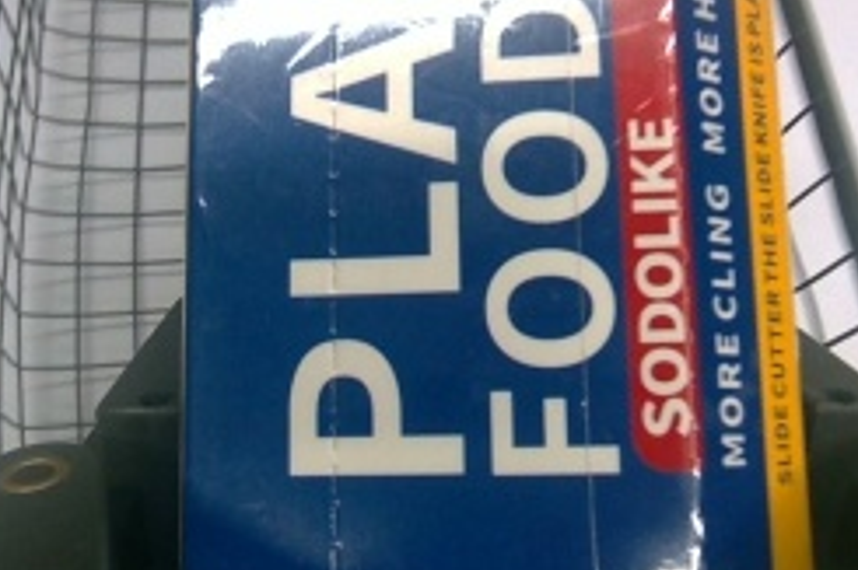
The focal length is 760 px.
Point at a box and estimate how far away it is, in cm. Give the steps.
Position in the image: (499, 547)
Opposite edges: (187, 360), (793, 360)
Size in pixels = 793 - 187 = 606 px
Real size: about 5.8 cm
Depth = focal length * real size / size in pixels = 760 * 5.8 / 606 = 7.3 cm
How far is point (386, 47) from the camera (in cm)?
7.7
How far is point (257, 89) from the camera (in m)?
0.078
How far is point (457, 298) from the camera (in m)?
0.073
